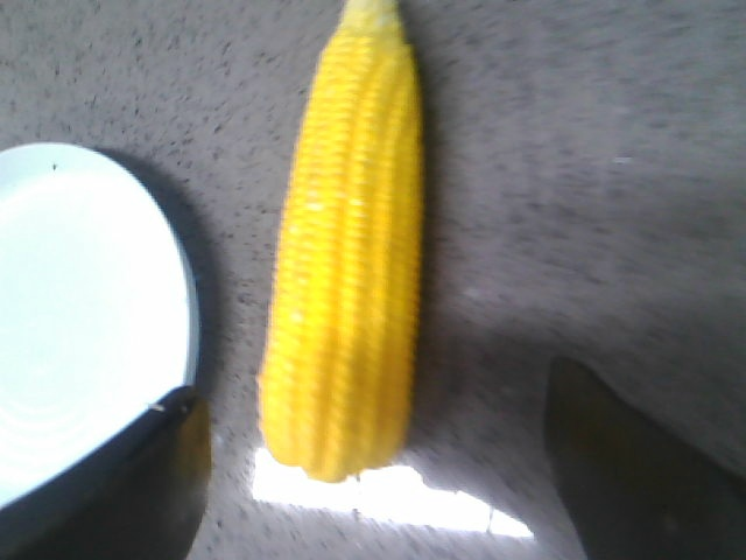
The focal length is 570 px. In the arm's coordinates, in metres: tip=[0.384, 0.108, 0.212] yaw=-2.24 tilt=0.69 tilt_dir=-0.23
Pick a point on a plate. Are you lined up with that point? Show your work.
Plate: pixel (99, 320)
Spot straight below the gripper: (474, 418)
Gap right in the picture ≈ -0.164 m
Gap up in the picture ≈ 0.045 m
Picture right, in the arm's axes = (cos(yaw), sin(yaw)) = (cos(-2.24), sin(-2.24)) = (-0.620, -0.784)
Picture up, in the arm's axes = (-sin(yaw), cos(yaw)) = (0.784, -0.620)
Move = gap right × picture right + gap up × picture up = -0.164 × (-0.620, -0.784) + 0.045 × (0.784, -0.620) = (0.137, 0.101) m
New position = tip + move = (0.384, 0.108) + (0.137, 0.101) = (0.521, 0.209) m
Length of the move = √(0.137² + 0.101²) = 0.170 m
Lined up (within 0.02 m)? 0.170 ≥ 0.02, so no
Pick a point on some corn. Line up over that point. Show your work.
Corn: pixel (335, 382)
Spot straight below the gripper: (474, 418)
Gap right in the picture ≈ -0.034 m
Gap up in the picture ≈ 0.012 m
Picture right, in the arm's axes = (cos(yaw), sin(yaw)) = (cos(-2.24), sin(-2.24)) = (-0.620, -0.784)
Picture up, in the arm's axes = (-sin(yaw), cos(yaw)) = (0.784, -0.620)
Move = gap right × picture right + gap up × picture up = -0.034 × (-0.620, -0.784) + 0.012 × (0.784, -0.620) = (0.030, 0.019) m
New position = tip + move = (0.384, 0.108) + (0.030, 0.019) = (0.414, 0.127) m
Length of the move = √(0.030² + 0.019²) = 0.036 m
Lined up before the move (within 0.02 m)? 0.036 ≥ 0.02, so no
